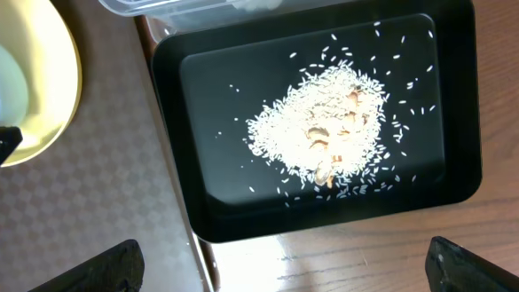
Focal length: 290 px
(1) to point at the pale yellow plate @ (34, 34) how must the gripper move in left right and up down
Solution: Getting the TCP in line with the pale yellow plate takes 23.0 cm left and 6.6 cm up.
(2) Find the distance between the pale yellow plate and the camera.
Solution: From the look of it, the pale yellow plate is 26.6 cm from the camera.
(3) am I lined up on the black tray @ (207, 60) to within 4 cm
Solution: no
(4) With 30 cm more along my pointing direction, would I still be short of the black tray?
Solution: no
